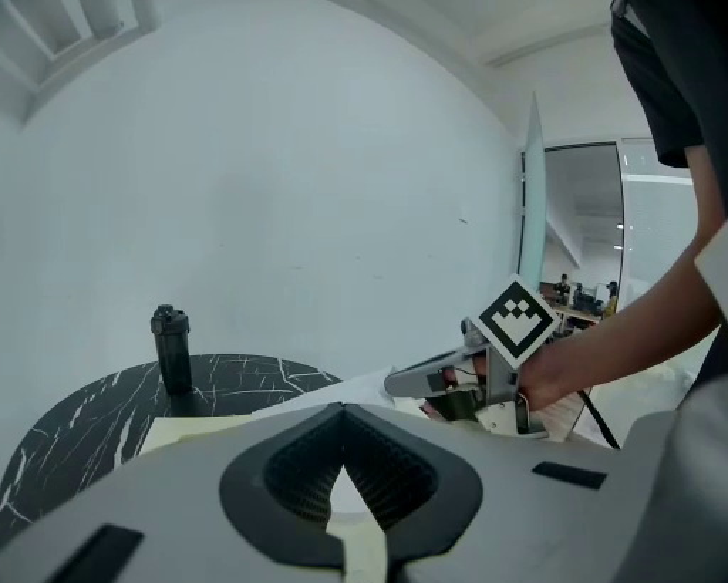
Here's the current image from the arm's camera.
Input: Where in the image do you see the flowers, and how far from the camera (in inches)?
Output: I can't tell, because I don't see any flowers.
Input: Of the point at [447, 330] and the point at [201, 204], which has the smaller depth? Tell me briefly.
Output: Closer: the point at [201, 204]
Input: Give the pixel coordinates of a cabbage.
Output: This photo doesn't show any cabbage.
